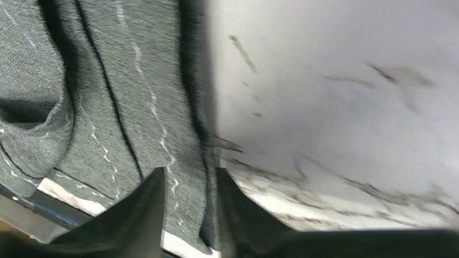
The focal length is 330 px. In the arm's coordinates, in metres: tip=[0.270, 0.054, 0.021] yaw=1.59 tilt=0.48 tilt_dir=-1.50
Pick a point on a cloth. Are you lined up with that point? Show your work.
Cloth: pixel (71, 56)
Going straight down, the gripper lands at: (197, 162)
Offset right in the image ~ -0.059 m
Offset up in the image ~ 0.040 m
Image right, in the arm's axes = (cos(yaw), sin(yaw)) = (cos(1.59), sin(1.59)) = (-0.019, 1.000)
Image up, in the arm's axes = (-sin(yaw), cos(yaw)) = (-1.000, -0.019)
Move = offset right * image right + offset up * image up = -0.059 * (-0.019, 1.000) + 0.040 * (-1.000, -0.019) = (-0.039, -0.060) m
New position = tip + move = (0.270, 0.054) + (-0.039, -0.060) = (0.231, -0.006) m
Distance to move = sqrt((-0.039)**2 + (-0.060)**2) = 0.072 m
Lined up (within 0.02 m)? 0.072 >= 0.02, so no
